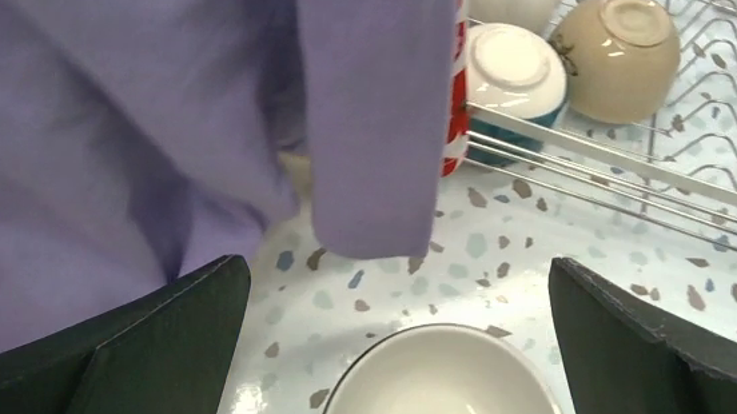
Seen from the wrist camera, the dish rack near x=733, y=167 is offset from the fingertips by 29.2 cm right.
Relative to the jaws, the side-to-side position of the beige bowl near x=614, y=43 is 15.7 cm right.
Distance from the claw tips to the white bowl near x=442, y=411 is estimated at 17.7 cm.
